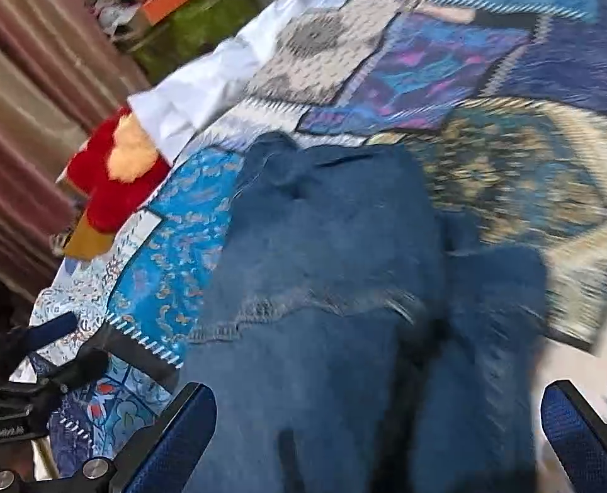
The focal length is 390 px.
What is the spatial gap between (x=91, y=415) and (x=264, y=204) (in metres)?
0.332

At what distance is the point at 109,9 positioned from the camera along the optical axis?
1.461 metres

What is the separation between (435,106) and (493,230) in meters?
0.155

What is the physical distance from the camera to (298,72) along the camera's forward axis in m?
0.529

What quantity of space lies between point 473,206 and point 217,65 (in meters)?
0.588

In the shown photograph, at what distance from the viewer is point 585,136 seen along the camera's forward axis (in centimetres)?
21.9

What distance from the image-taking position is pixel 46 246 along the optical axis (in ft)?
4.904

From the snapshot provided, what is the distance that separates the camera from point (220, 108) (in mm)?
615

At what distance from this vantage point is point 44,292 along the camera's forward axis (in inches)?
17.12

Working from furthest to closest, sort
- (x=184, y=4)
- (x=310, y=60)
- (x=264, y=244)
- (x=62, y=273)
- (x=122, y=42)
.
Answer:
1. (x=122, y=42)
2. (x=184, y=4)
3. (x=62, y=273)
4. (x=310, y=60)
5. (x=264, y=244)

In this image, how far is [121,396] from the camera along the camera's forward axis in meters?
0.390

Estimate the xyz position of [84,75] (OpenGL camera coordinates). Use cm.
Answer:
(-105.3, 78.9, -146.7)

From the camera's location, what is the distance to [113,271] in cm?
43.5

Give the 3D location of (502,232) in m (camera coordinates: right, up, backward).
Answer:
(0.133, 0.011, -0.236)

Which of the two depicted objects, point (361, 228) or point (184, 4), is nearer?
point (361, 228)

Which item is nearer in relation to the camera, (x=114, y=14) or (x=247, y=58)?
(x=247, y=58)

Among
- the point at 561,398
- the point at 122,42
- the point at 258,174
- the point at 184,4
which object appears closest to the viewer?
the point at 561,398

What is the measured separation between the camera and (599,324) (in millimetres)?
177

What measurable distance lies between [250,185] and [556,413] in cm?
29.8

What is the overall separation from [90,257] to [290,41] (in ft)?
1.785

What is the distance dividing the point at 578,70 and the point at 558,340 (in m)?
0.262

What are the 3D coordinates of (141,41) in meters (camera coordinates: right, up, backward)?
(-0.736, 0.871, -1.400)

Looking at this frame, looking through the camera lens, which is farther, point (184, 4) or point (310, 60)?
point (184, 4)
